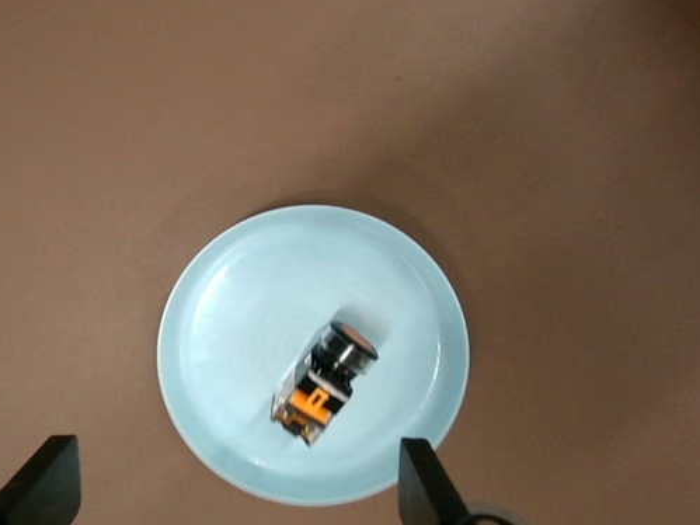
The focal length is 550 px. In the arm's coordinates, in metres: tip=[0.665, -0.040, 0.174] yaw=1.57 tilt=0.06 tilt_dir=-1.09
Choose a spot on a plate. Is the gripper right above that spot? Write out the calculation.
Plate: at (243, 340)
Where the gripper would land: (271, 332)
Offset right in the picture ≈ -0.017 m
Offset up in the picture ≈ -0.005 m
Picture right, in the arm's axes = (cos(yaw), sin(yaw)) = (cos(1.57), sin(1.57)) = (0.001, 1.000)
Picture up, in the arm's axes = (-sin(yaw), cos(yaw)) = (-1.000, 0.001)
Move = offset right × picture right + offset up × picture up = -0.017 × (0.001, 1.000) + (-0.005) × (-1.000, 0.001) = (0.005, -0.017) m
Target = tip + move = (0.665, -0.040) + (0.005, -0.017) = (0.670, -0.057) m
Distance to move = √(0.005² + (-0.017)²) = 0.018 m
Lined up (within 0.02 m)? 0.018 < 0.02, so yes
